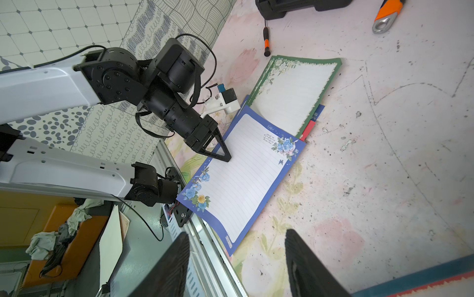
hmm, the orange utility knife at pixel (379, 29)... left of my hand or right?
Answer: Right
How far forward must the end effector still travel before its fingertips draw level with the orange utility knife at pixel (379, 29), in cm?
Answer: 25.5 centimetres
